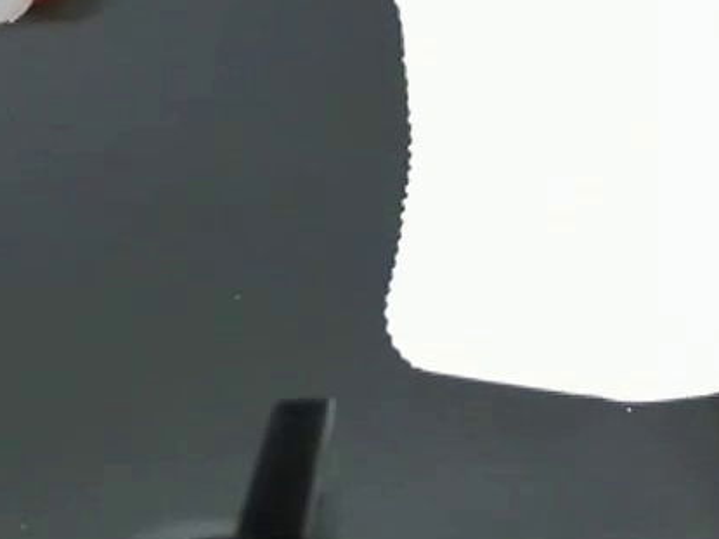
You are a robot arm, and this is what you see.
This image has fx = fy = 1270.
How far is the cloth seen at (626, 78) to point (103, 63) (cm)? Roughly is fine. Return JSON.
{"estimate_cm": 31}
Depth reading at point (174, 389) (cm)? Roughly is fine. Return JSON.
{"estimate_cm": 56}
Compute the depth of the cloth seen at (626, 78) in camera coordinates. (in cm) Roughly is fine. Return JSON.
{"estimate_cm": 22}
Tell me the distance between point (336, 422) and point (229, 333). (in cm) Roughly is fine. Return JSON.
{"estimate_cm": 6}
